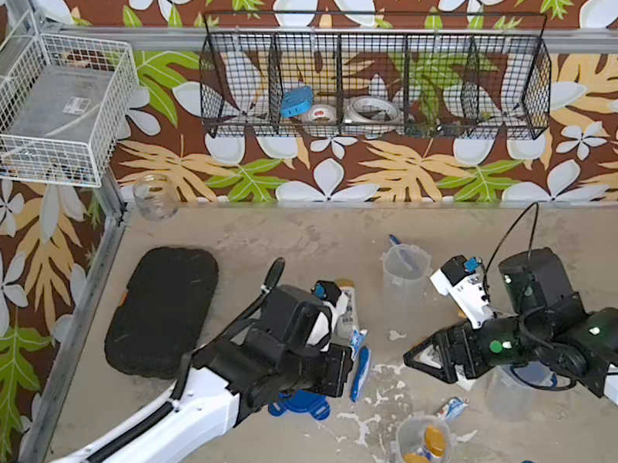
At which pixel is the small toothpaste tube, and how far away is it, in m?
(455, 407), 0.931 m
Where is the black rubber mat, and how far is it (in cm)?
(158, 323), 96.4 cm
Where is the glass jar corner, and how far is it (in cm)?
(157, 196), 124.0 cm
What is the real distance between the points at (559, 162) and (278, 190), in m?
0.605
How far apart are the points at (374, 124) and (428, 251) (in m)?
0.232
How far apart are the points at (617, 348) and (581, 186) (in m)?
0.768
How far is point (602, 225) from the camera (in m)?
1.212
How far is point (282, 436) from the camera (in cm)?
91.8
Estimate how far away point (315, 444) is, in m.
0.908
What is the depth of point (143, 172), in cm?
120.2
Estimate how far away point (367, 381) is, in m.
0.974
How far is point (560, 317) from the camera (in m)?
0.614
